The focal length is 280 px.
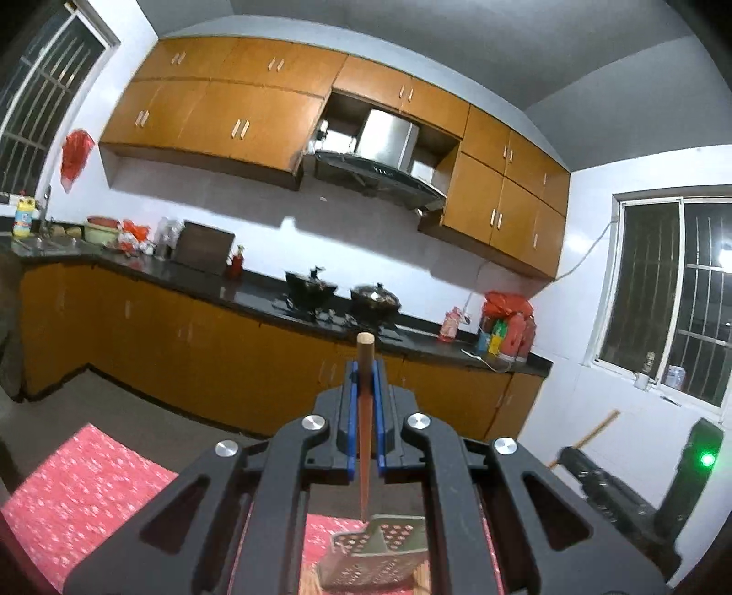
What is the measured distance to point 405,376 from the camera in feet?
4.772

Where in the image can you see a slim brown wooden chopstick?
(365, 412)

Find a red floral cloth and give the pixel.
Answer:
(82, 485)

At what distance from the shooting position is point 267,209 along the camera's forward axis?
1.733 m

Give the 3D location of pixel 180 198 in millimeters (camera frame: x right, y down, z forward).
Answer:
(-1307, -709, 1589)

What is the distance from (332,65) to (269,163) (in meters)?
0.795

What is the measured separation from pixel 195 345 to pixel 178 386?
28.2 cm

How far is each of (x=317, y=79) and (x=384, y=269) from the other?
4.453 ft

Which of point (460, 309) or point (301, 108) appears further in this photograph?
point (460, 309)

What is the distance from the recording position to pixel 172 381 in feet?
3.977

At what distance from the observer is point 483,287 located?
2110 millimetres

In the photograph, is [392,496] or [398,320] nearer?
[392,496]

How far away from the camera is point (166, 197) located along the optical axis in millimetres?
1561

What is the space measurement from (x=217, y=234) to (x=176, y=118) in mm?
860

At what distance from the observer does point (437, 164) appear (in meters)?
1.887

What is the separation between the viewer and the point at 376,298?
5.168 ft

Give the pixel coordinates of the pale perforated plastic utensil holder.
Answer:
(375,555)

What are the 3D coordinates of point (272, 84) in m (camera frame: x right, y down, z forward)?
(-0.560, -1.296, 1.270)

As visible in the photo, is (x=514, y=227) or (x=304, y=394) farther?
(x=514, y=227)

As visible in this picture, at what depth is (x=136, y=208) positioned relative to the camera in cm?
150.9
